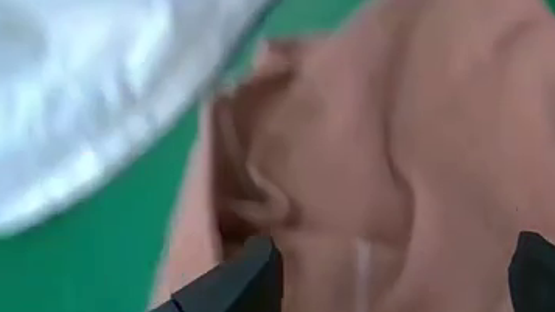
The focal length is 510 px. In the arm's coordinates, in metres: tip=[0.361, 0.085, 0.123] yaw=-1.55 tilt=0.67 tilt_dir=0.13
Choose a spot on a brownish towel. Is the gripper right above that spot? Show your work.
Brownish towel: pixel (437, 152)
Spot straight below the gripper: (395, 291)
Error right in the image ≈ 0.019 m
Error up in the image ≈ 0.060 m
Image right, in the arm's axes = (cos(yaw), sin(yaw)) = (cos(-1.55), sin(-1.55)) = (0.021, -1.000)
Image up, in the arm's axes = (-sin(yaw), cos(yaw)) = (1.000, 0.021)
Move = error right × image right + error up × image up = 0.019 × (0.021, -1.000) + 0.060 × (1.000, 0.021) = (0.060, -0.018) m
Goal = tip + move = (0.361, 0.085) + (0.060, -0.018) = (0.421, 0.067) m
Length of the move = √(0.060² + (-0.018)²) = 0.063 m
Lined up (within 0.02 m)? 0.063 ≥ 0.02, so no
